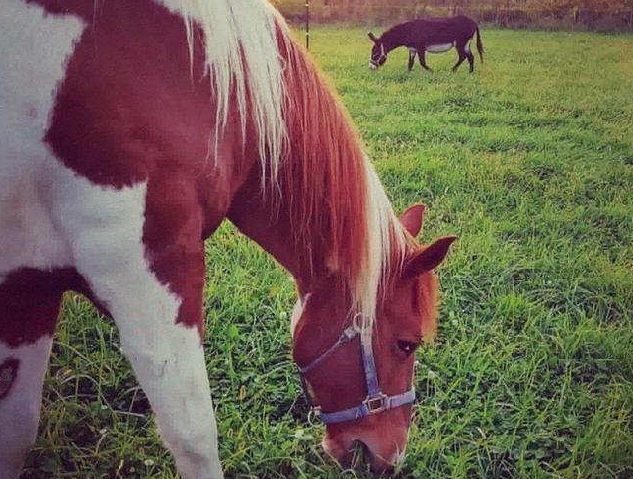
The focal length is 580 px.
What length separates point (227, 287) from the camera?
7.95 feet

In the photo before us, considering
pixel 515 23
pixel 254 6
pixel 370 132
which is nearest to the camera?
pixel 254 6

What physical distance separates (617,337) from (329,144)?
146 centimetres

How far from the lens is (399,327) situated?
1475mm

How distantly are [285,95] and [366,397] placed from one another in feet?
2.57

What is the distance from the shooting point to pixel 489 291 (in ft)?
7.99

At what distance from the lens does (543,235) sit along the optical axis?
286 cm

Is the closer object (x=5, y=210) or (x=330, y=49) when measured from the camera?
(x=5, y=210)

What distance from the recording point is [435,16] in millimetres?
6801

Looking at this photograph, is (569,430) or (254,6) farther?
(569,430)

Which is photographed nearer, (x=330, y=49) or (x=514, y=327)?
(x=514, y=327)

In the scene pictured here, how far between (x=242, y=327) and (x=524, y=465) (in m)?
1.12

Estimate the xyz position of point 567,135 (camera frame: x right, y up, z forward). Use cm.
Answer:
(181, 75, 412)

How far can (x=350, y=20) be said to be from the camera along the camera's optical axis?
651 centimetres

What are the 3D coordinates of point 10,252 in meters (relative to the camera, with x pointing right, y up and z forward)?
(-0.58, -0.02, 1.11)

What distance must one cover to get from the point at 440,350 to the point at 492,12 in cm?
501

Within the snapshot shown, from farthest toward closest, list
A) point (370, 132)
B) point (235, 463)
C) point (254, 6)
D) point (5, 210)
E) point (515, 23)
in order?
point (515, 23), point (370, 132), point (235, 463), point (254, 6), point (5, 210)

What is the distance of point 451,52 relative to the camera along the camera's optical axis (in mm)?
8046

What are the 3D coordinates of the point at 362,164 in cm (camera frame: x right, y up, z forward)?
(12, 19, 145)

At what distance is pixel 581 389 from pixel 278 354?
1056 millimetres

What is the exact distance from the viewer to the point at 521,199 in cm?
317

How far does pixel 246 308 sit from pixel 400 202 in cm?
116

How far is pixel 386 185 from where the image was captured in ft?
10.9
